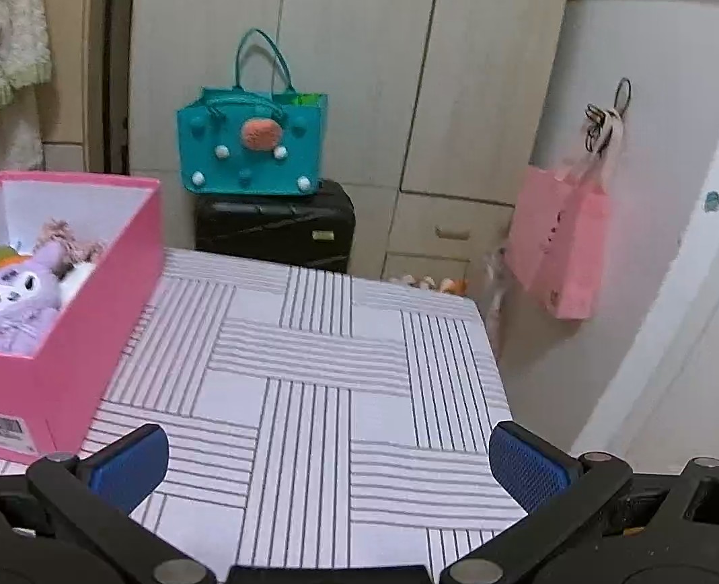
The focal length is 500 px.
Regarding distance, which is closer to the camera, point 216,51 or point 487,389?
point 487,389

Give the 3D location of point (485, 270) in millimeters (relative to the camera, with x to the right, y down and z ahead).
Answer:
(340, -59, 1330)

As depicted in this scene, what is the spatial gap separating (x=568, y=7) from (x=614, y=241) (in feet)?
2.325

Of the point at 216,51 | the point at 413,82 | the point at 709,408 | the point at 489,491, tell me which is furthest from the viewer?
the point at 413,82

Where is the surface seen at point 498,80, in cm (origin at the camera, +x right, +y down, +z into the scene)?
(34.6, -52.2, 113.0)

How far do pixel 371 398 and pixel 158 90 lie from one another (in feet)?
3.139

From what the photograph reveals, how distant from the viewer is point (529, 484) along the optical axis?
4.43 inches

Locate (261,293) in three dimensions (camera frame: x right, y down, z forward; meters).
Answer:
(-0.101, 0.001, 0.514)

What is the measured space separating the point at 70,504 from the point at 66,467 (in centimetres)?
2.1

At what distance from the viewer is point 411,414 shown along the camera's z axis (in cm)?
40.4

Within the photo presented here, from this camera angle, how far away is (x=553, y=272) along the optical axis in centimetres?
95.2

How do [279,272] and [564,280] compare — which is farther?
[564,280]

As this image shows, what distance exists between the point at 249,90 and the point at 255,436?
3.045ft

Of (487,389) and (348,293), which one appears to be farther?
(348,293)

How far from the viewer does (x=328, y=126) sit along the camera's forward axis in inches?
45.02

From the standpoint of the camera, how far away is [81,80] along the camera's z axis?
1074mm

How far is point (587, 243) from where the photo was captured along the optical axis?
874 millimetres

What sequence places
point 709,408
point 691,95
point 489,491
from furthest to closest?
1. point 709,408
2. point 691,95
3. point 489,491

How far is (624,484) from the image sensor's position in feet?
0.268

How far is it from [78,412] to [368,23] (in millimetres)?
1025

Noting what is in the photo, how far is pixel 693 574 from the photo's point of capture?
51 millimetres

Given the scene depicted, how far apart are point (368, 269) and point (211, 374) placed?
3.287ft

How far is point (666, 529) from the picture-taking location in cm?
6.4
